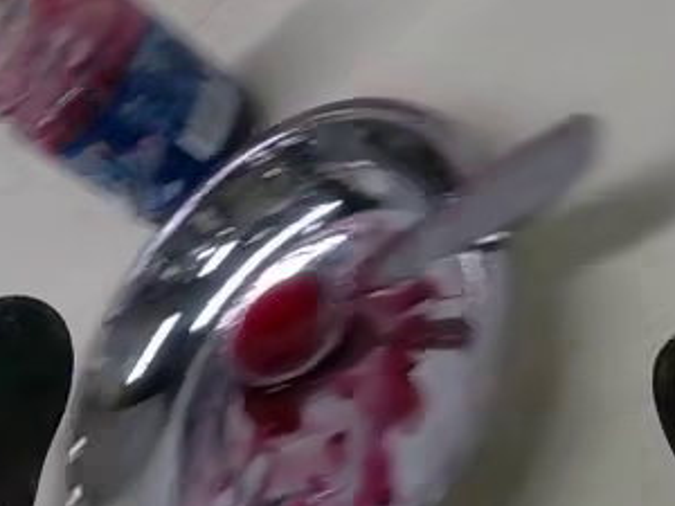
**Question:** What is the distance between the camera and the point at (586, 264) (centimeters)?
**Answer:** 17.5

**Question:** Determine the distance from the point at (372, 230) to the point at (586, 264). I need it in centimeters.
**Answer:** 5.9

**Question:** So how far away from us is the point at (30, 367) in this picture (centimeters)?
**Answer:** 8.9

**Question:** How far away does the point at (363, 367) sit from the point where this was shot (centimeters)?
**Answer:** 20.1

**Question:** So how far away from us is the point at (460, 239) in this picture (centimeters)?
**Answer:** 16.9

**Question:** between the point at (210, 318) and the point at (518, 455) which is further from camera
**Answer:** point at (210, 318)

**Question:** how far away is the point at (518, 455) from the point at (363, 367)
I need it in centimeters.
**Answer:** 4.8

**Question:** How far does the point at (372, 230) lie from the point of view of this shot (centimeters)?
**Answer:** 21.9

